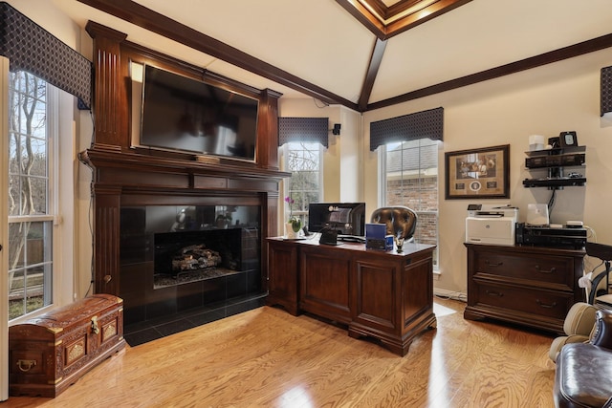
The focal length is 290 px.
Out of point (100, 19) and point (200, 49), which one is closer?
point (100, 19)

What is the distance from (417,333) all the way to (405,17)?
128 inches

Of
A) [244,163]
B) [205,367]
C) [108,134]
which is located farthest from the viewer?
[244,163]

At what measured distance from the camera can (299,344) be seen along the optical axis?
2.46m

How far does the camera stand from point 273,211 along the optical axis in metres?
4.00

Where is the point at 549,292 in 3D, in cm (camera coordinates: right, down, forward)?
(219, 80, 258)

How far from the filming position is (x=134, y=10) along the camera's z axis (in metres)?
2.41

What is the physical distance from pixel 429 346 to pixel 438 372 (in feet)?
1.29

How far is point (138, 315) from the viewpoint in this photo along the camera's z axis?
113 inches

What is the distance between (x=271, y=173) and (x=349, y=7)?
2.01 m

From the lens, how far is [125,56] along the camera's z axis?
2.79 meters

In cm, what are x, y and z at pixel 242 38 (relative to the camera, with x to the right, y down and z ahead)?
(-66, -172, 300)

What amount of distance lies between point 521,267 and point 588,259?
2.32ft

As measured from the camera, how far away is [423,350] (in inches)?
92.8

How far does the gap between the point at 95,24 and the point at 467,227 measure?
4059 mm

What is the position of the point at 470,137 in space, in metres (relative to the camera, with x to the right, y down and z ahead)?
(2.02, -0.82, 3.53)

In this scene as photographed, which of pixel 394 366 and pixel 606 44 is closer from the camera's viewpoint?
pixel 394 366

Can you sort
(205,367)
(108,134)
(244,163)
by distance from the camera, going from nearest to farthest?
(205,367), (108,134), (244,163)

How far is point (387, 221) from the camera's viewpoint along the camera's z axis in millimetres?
3469

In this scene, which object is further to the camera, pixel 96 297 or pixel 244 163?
pixel 244 163

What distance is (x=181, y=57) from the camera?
312 centimetres

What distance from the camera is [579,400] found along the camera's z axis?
1.05 meters

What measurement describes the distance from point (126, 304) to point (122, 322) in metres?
0.29
